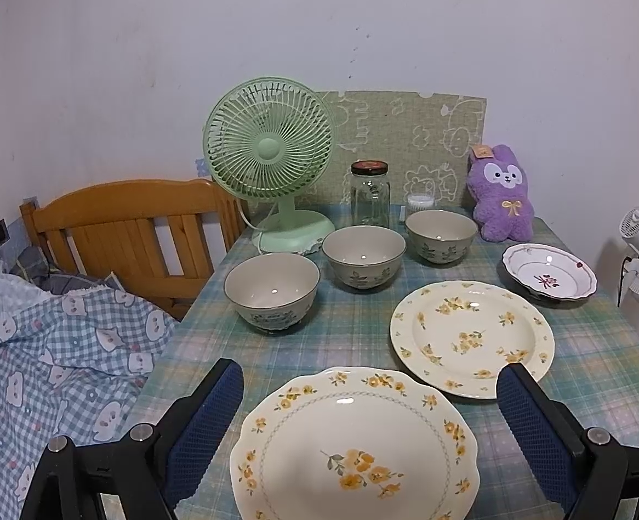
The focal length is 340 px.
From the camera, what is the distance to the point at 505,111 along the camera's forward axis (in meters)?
0.617

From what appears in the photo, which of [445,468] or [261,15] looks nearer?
[445,468]

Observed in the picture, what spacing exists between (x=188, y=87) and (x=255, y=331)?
605mm

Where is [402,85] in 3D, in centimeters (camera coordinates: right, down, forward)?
(16.5, -37.4, 63.4)

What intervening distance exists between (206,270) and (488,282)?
72.2 cm

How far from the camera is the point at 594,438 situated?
2.15 inches

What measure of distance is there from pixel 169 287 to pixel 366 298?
2.321 ft

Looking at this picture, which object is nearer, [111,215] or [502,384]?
[502,384]

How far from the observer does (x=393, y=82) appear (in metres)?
0.634

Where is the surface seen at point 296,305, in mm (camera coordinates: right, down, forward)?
(-27, 53, 392)

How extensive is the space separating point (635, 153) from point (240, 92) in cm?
96.7

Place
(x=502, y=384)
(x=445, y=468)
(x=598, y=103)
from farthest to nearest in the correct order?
(x=598, y=103) > (x=445, y=468) > (x=502, y=384)

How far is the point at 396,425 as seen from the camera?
11.55 inches

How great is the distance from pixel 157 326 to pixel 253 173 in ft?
1.846

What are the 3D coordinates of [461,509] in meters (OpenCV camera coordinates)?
(0.101, 0.192, 0.188)

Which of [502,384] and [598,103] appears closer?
[502,384]

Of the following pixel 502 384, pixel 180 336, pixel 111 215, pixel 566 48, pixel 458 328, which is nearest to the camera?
pixel 502 384

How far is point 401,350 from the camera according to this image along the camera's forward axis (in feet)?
1.162

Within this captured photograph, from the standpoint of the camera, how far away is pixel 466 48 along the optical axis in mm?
566

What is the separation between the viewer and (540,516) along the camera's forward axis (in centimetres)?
18.1

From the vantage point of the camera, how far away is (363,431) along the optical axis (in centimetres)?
29.5

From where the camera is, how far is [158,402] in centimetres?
34.6

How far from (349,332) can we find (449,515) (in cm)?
27.1
